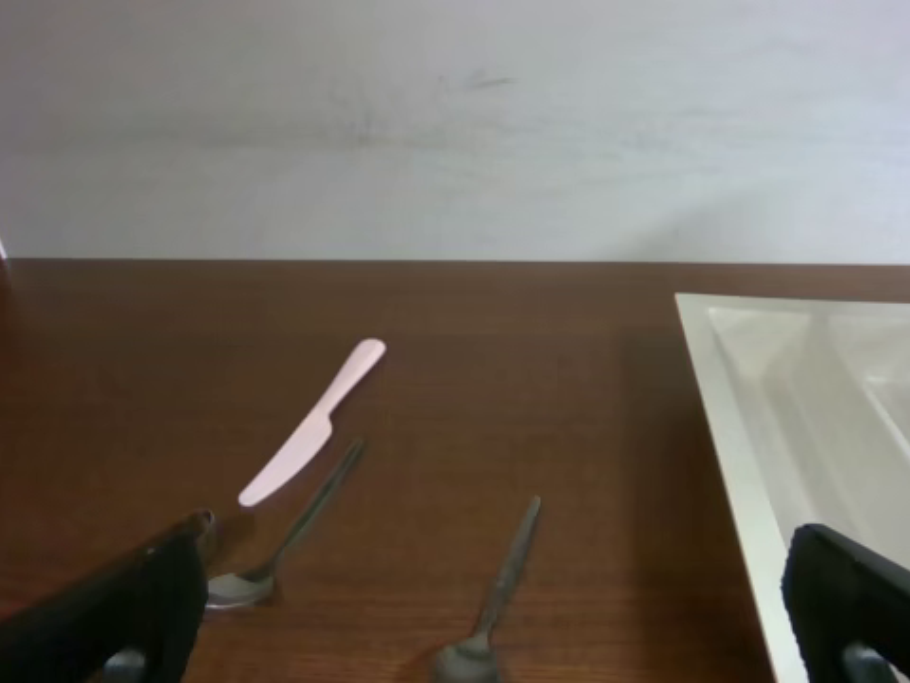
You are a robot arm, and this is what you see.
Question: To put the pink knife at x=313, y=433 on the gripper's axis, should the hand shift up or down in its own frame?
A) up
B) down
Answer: B

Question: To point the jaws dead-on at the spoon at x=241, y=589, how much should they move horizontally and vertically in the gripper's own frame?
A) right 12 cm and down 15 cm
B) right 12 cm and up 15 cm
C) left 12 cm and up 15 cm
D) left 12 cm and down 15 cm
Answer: D

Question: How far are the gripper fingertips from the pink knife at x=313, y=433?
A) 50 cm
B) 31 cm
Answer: B

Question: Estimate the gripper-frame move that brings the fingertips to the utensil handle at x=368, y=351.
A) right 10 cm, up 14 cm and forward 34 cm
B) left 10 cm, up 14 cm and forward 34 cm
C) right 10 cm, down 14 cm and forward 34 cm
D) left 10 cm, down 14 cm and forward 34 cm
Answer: D

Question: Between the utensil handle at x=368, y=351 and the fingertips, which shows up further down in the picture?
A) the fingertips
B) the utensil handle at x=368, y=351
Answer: A

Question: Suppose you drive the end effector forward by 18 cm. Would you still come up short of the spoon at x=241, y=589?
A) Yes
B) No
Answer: B

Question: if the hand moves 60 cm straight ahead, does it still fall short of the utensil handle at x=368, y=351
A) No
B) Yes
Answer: A

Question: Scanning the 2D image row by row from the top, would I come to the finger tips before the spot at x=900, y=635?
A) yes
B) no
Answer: A

